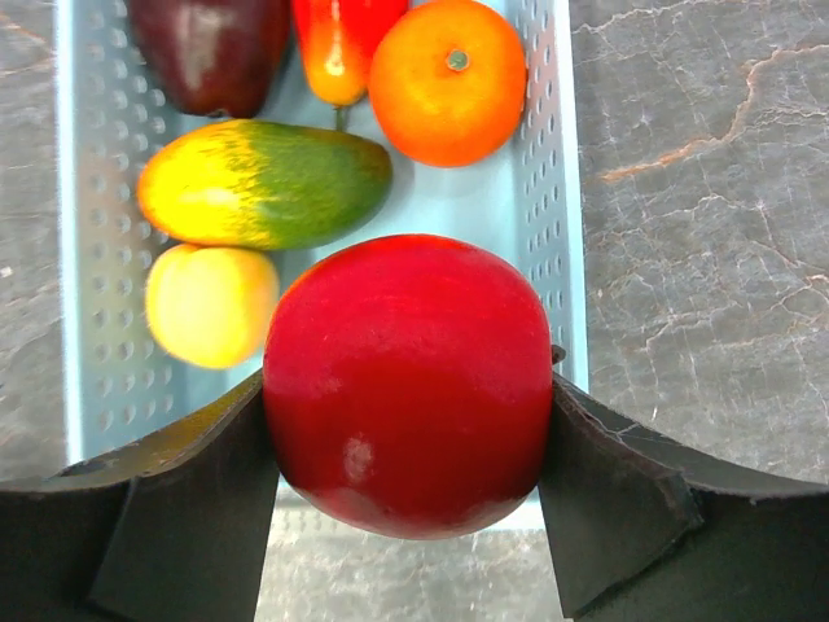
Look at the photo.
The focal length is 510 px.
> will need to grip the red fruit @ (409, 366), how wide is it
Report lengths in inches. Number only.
2.5
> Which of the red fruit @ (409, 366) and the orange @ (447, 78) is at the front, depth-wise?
red fruit
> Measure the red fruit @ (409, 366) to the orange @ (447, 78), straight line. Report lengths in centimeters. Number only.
17.1
